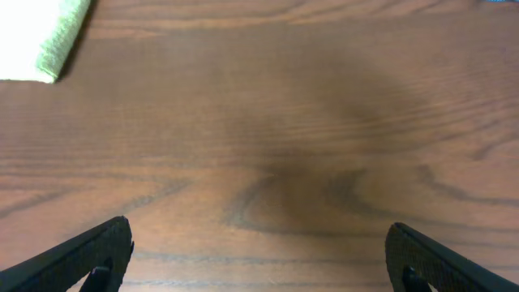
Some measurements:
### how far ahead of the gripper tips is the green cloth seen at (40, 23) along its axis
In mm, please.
248

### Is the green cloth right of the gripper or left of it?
left

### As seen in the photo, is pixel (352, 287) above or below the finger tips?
below

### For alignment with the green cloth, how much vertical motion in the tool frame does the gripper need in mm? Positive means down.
-74

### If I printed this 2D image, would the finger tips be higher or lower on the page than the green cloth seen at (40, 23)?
lower

